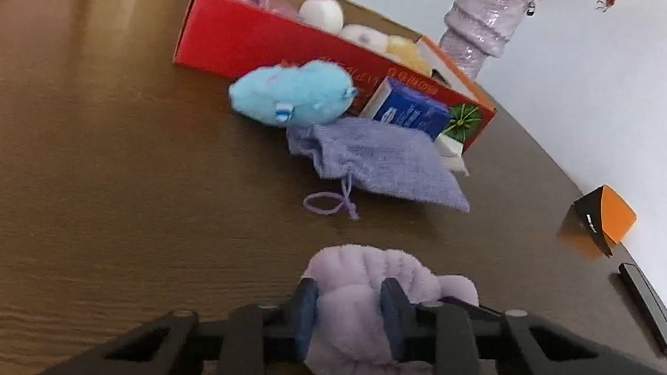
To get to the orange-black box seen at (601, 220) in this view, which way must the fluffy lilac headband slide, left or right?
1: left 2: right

2

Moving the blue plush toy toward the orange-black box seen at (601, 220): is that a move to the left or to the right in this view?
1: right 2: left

1

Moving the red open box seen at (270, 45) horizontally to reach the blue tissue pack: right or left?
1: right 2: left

1

